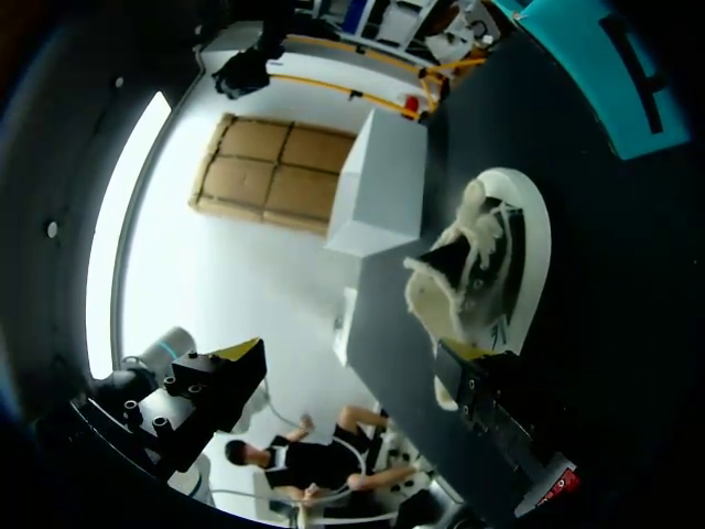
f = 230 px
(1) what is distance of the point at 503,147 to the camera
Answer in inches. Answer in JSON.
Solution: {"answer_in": 9.4}
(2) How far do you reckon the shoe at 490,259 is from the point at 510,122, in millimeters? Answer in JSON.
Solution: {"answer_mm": 221}
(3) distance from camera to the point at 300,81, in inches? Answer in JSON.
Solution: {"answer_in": 44.0}
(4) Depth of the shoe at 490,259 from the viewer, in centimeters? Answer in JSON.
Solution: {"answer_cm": 16.7}
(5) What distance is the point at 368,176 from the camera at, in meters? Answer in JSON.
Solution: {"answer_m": 0.432}
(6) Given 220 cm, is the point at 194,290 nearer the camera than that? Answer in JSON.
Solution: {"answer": true}
